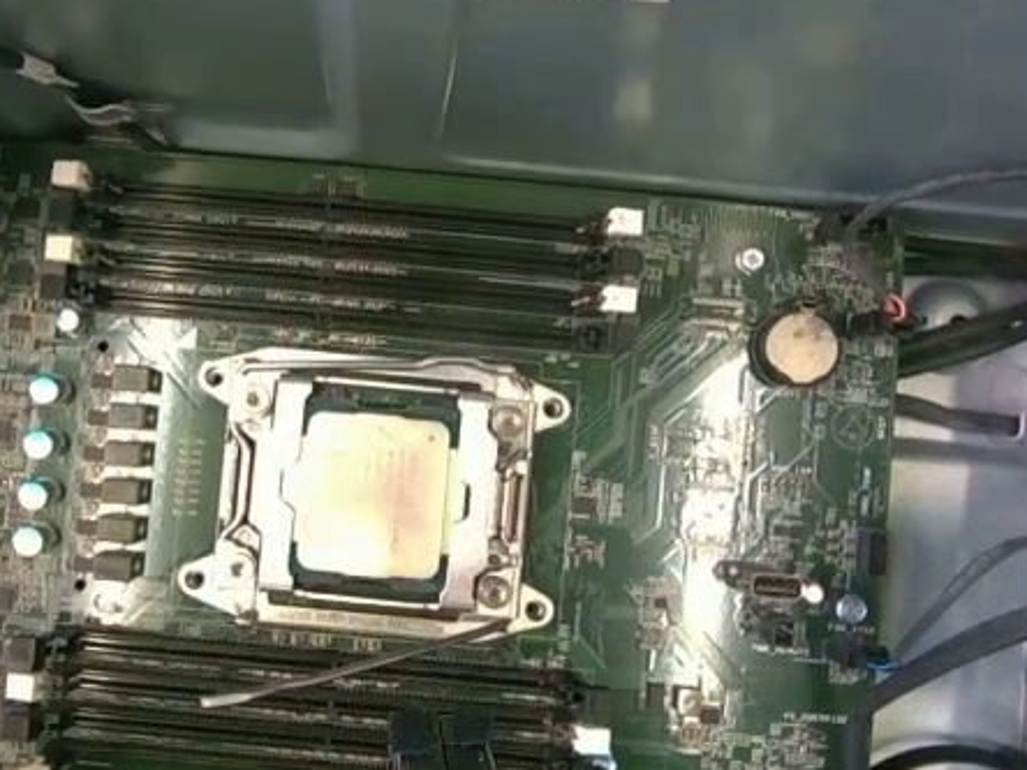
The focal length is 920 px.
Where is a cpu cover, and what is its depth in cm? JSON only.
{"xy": [253, 495], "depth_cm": 24.9}
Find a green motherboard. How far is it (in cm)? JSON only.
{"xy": [688, 417], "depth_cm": 25.5}
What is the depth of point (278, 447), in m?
0.25
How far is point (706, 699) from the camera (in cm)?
25.2
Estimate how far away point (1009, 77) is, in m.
0.17
